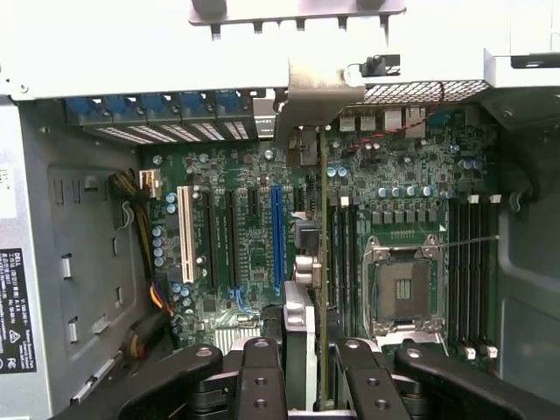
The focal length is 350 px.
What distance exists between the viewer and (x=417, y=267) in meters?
0.320

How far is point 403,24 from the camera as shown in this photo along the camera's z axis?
0.323m

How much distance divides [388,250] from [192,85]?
0.230 m

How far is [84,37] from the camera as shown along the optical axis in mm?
318

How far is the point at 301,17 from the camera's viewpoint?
318 mm

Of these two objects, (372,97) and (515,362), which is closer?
(372,97)

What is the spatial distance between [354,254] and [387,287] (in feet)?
0.147

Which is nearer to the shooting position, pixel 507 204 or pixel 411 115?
pixel 411 115

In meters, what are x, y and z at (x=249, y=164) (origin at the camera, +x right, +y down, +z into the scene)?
(-0.026, -0.045, 0.312)

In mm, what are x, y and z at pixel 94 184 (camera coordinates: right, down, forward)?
(-125, -20, 232)

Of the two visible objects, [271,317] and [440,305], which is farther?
[440,305]

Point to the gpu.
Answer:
(321, 263)

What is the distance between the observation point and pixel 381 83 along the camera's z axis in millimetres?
164

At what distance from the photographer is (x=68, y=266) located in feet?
0.640

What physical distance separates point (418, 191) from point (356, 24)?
0.550 feet

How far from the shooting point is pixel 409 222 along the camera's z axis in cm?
31.8

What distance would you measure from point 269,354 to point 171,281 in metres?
0.237

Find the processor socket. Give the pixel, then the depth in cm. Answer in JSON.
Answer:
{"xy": [402, 290], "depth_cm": 32.3}

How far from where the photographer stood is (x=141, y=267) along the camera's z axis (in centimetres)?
30.5
